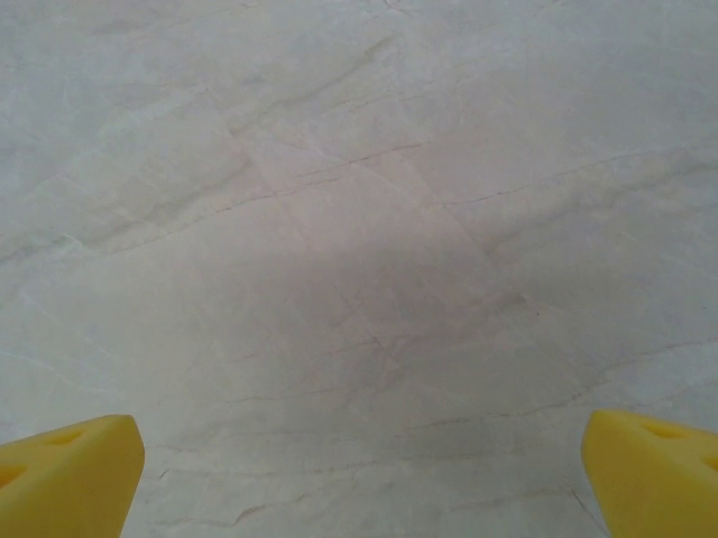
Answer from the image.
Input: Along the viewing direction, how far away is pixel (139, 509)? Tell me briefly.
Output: Pixel (139, 509) appears at a camera distance of 16.2 cm.
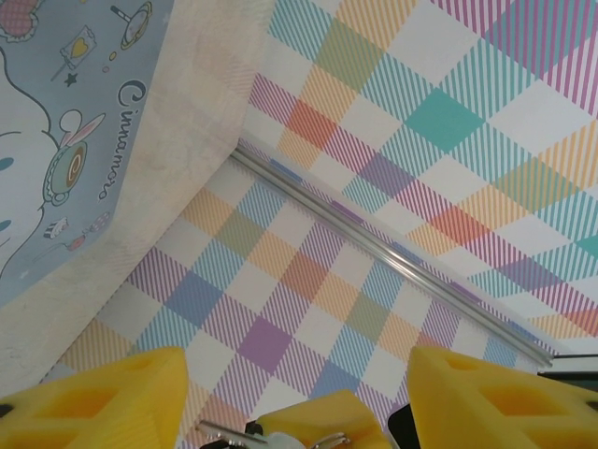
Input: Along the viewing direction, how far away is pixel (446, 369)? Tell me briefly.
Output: Pixel (446, 369) appears at a camera distance of 7.3 cm.
